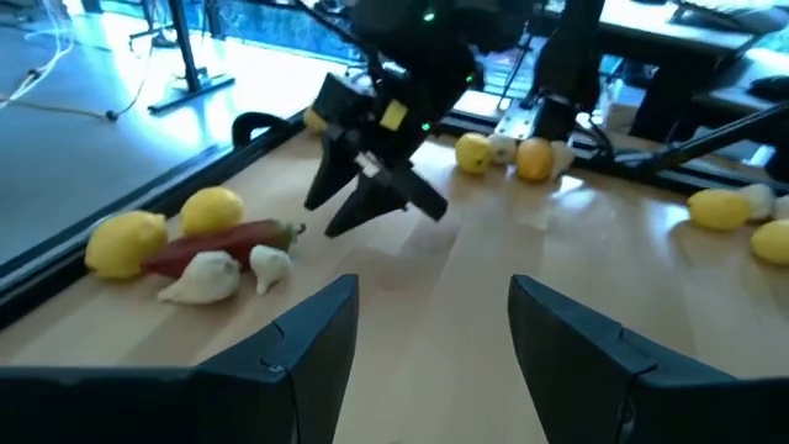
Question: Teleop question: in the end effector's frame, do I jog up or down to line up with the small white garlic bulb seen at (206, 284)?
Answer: You'd move down.

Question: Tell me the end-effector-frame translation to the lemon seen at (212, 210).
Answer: It's 19cm left, 6cm down and 27cm forward.

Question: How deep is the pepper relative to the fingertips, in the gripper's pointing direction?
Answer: Looks like 25cm.

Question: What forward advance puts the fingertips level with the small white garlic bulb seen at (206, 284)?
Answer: Something like 19cm.

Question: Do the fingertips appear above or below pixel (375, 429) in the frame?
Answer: The fingertips appear above pixel (375, 429) in the frame.

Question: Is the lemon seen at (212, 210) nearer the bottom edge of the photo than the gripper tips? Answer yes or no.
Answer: No.

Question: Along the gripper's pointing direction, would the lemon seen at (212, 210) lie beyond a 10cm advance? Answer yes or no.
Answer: yes

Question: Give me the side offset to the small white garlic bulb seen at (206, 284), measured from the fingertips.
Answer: It's 17cm left.

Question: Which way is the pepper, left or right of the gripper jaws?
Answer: Looks like left.

